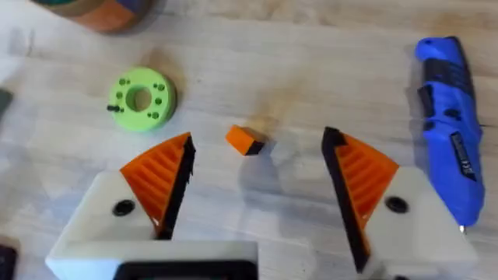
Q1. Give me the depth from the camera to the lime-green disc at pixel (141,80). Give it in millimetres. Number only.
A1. 381

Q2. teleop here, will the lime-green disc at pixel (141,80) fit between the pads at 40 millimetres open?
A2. nope

